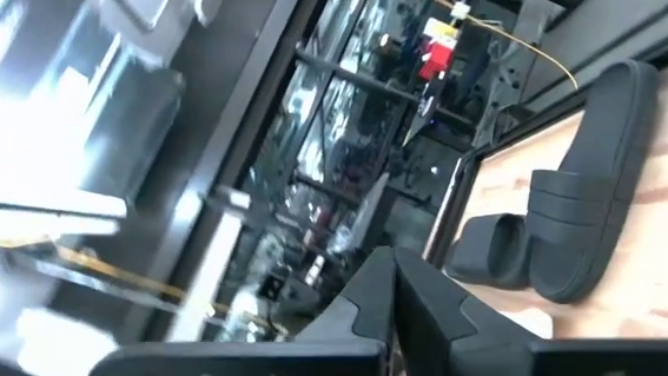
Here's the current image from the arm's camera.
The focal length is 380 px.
Estimate the straight-line distance from the gripper tips to the black slides at <588, 185>. Use inches. Use a full sentence. -> From the fingertips, the distance to the black slides at <588, 185> comes to 11.5 inches.
